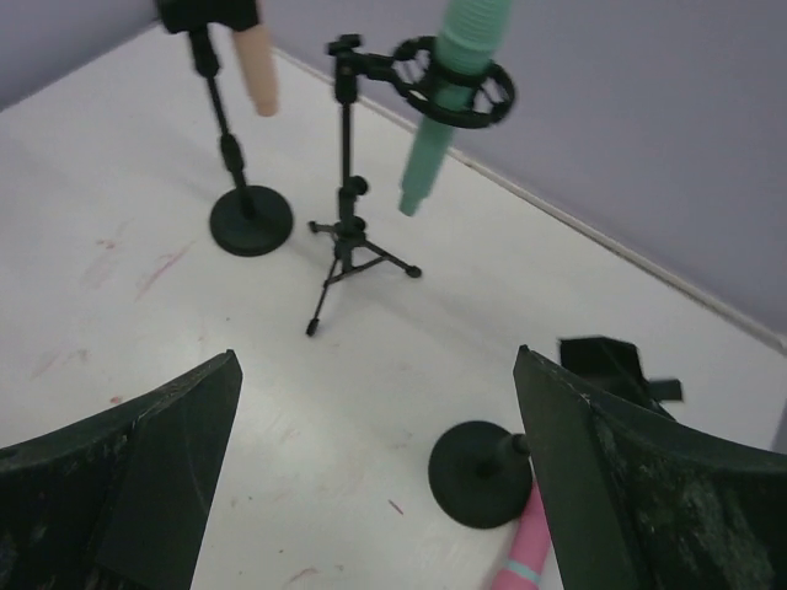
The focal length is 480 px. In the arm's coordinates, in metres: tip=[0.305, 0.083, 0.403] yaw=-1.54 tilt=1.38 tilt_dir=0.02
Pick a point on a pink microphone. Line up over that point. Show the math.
Pink microphone: pixel (534, 537)
Where the gripper would land: (366, 502)
Gap right in the picture ≈ 0.161 m
Gap up in the picture ≈ -0.034 m
Picture right, in the arm's axes = (cos(yaw), sin(yaw)) = (cos(-1.54), sin(-1.54)) = (0.031, -1.000)
Picture up, in the arm's axes = (-sin(yaw), cos(yaw)) = (1.000, 0.031)
Move = gap right × picture right + gap up × picture up = 0.161 × (0.031, -1.000) + (-0.034) × (1.000, 0.031) = (-0.029, -0.162) m
Target = tip + move = (0.305, 0.083) + (-0.029, -0.162) = (0.276, -0.079) m
Distance to move = √((-0.029)² + (-0.162)²) = 0.165 m
Lined up already (within 0.02 m)? 0.165 ≥ 0.02, so no
